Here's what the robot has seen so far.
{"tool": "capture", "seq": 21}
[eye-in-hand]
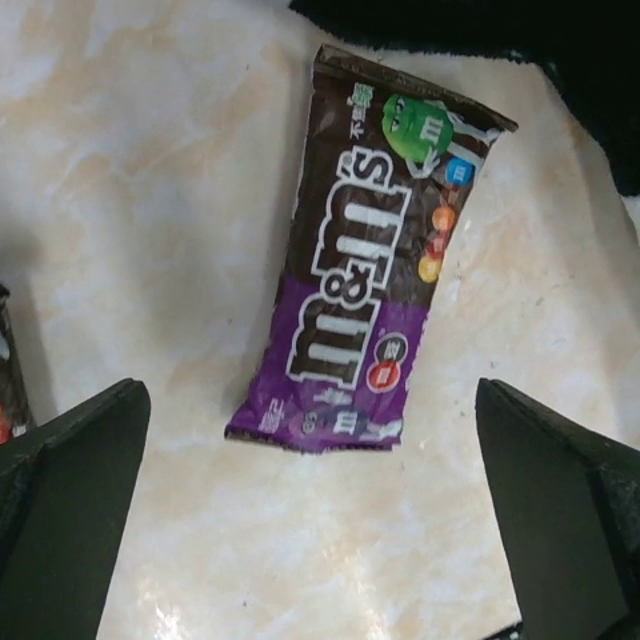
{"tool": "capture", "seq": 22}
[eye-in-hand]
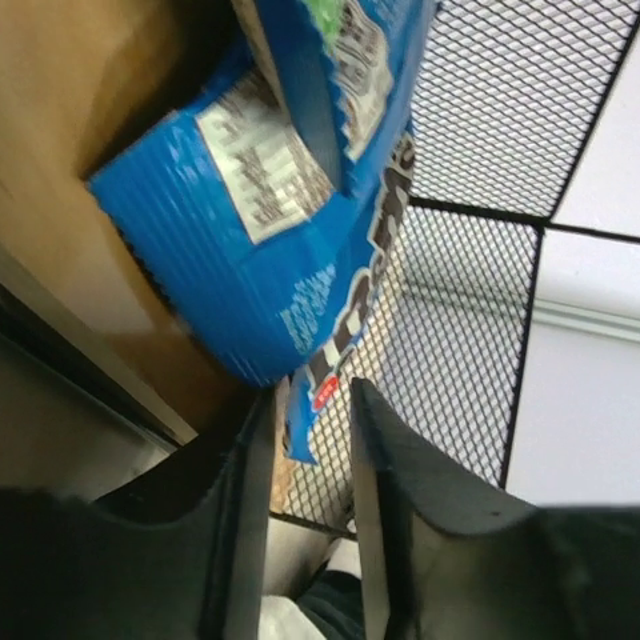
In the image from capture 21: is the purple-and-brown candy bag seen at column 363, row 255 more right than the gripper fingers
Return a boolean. True
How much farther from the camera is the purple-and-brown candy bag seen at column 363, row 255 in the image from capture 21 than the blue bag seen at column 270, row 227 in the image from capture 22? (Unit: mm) 88 mm.
